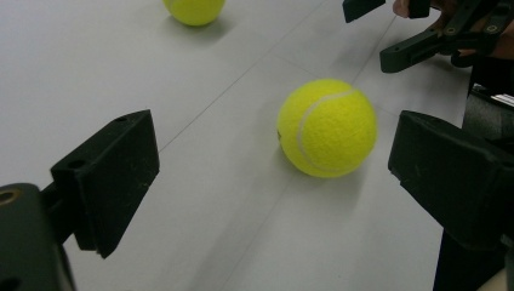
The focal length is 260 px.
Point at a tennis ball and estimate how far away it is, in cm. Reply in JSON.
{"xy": [327, 119], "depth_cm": 15.4}
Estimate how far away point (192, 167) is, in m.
0.19
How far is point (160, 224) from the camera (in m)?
0.17
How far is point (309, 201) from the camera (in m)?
0.19
